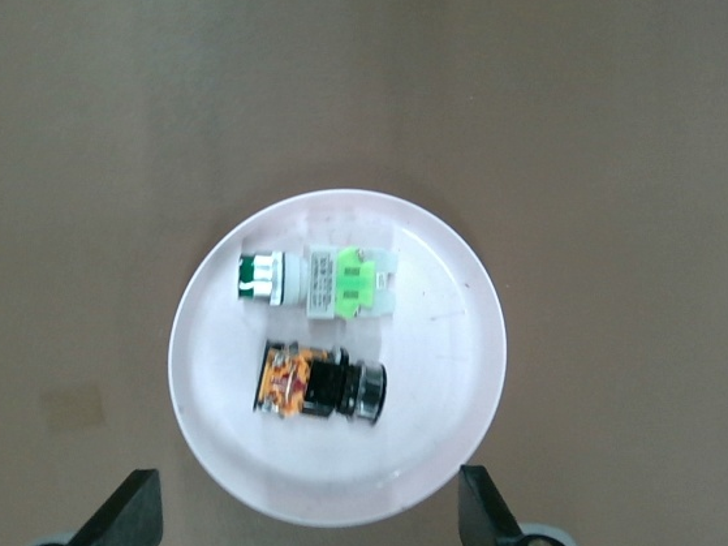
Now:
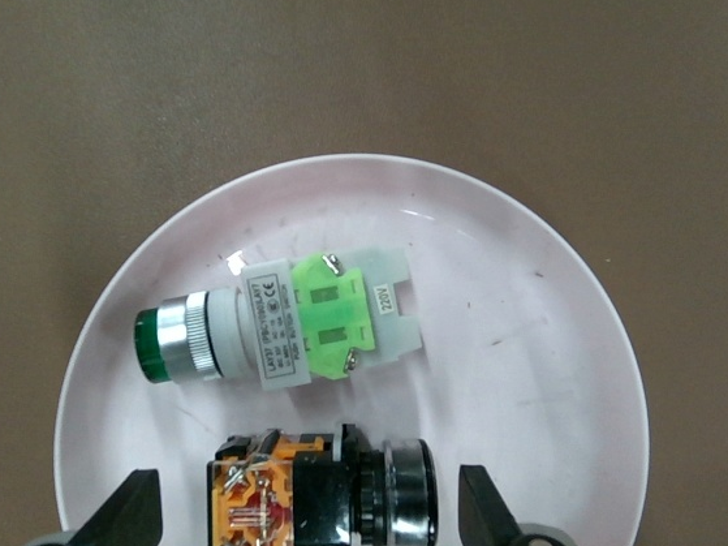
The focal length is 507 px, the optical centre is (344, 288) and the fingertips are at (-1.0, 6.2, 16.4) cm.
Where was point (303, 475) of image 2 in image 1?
[318, 368]
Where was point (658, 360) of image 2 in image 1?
[519, 350]
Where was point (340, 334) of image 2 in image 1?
[355, 295]
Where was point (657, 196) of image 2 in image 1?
[543, 255]
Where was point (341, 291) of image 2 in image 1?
[361, 271]
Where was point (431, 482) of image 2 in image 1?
[384, 388]
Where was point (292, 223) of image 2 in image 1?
[333, 222]
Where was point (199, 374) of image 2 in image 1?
[270, 299]
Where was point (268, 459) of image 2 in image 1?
[299, 355]
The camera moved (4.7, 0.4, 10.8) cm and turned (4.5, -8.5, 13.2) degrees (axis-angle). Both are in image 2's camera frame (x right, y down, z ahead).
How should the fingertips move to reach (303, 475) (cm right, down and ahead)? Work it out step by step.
Same point in image 1: (318, 368)
Lens distortion: small
Corrected for the turn = (318, 368) rotated by (-4.5, 8.5, -13.2) degrees = (417, 405)
Shift in x = 417 - 303 = 114 px
Pixels from centre = 417 - 344 = 73 px
Depth = (focal length * move right - pixels from centre * move ahead) / shift = (507 * 4.7 - 73 * 10.8) / 114 = (2382.9 - 788.4) / 114 = 1594.5 / 114 = 14.0 cm
Right of the camera = (x - centre x) * depth / focal length = (303 - 344) * 14.0 / 507 = -1.1 cm
Down from the camera = (y - centre y) * depth / focal length = (475 - 288) * 14.0 / 507 = 5.2 cm
From the fingertips = (right, down, depth) - fingertips = (-1.1, 5.2, 14.0) - (-1.0, 6.2, 16.4) = (-0.1, -1.0, -2.4) cm
Would closing now pinch that exact spot? maybe
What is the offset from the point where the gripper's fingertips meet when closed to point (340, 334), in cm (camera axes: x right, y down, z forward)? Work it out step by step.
Same point in image 1: (355, 295)
Lens distortion: small
Corrected for the turn = (355, 295) rotated by (-4.5, 8.5, -13.2) degrees = (437, 324)
Shift in x = 437 - 340 = 97 px
Pixels from centre = 437 - 344 = 93 px
Depth = (focal length * move right - pixels from centre * move ahead) / shift = (507 * 4.7 - 93 * 10.8) / 97 = (2382.9 - 1004.4) / 97 = 1378.5 / 97 = 14.2 cm
Right of the camera = (x - centre x) * depth / focal length = (340 - 344) * 14.2 / 507 = -0.1 cm
Down from the camera = (y - centre y) * depth / focal length = (334 - 288) * 14.2 / 507 = 1.3 cm
From the fingertips = (right, down, depth) - fingertips = (-0.1, 1.3, 14.2) - (-1.0, 6.2, 16.4) = (0.9, -4.9, -2.2) cm
Would closing now pinch that exact spot? no
